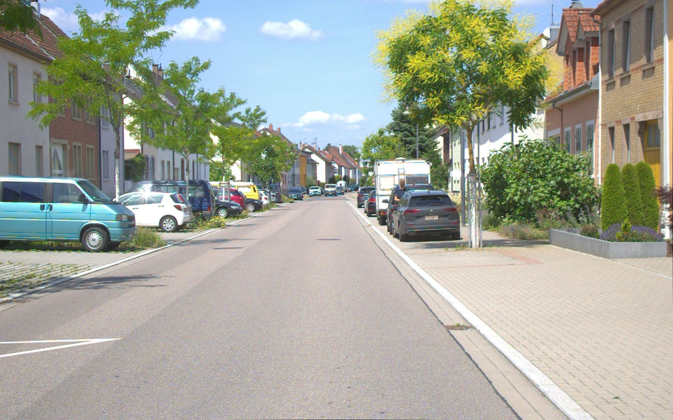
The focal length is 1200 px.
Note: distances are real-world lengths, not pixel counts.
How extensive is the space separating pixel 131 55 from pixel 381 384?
23.0 m

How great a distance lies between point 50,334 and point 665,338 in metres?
6.60

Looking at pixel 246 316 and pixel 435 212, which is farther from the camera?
pixel 435 212

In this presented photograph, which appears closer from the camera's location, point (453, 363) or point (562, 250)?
point (453, 363)

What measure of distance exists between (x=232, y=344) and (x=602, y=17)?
28041mm

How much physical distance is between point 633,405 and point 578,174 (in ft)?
100

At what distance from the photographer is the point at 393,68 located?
94.5 feet

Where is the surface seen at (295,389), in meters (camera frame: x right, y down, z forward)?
(-0.30, 1.41, 9.29)

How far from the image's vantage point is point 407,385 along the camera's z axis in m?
9.55

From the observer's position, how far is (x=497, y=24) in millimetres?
27616

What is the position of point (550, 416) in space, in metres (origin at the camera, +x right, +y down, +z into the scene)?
(1.47, 1.43, 8.18)

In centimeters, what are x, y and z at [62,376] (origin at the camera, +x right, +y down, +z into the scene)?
(-229, 143, 1012)

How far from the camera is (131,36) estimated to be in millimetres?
32007

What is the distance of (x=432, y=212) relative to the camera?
111ft

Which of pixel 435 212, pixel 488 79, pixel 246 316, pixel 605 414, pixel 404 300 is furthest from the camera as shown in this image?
pixel 435 212

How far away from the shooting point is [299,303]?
16214mm

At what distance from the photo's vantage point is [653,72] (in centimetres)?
3215

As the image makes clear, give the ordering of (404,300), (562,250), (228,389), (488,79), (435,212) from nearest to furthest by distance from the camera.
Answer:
(228,389) < (404,300) < (562,250) < (488,79) < (435,212)

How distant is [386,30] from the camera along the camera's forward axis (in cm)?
2866

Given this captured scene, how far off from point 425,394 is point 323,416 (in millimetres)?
1132

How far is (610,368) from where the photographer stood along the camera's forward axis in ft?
33.1

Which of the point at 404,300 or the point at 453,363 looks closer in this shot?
the point at 453,363

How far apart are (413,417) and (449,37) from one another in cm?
2055
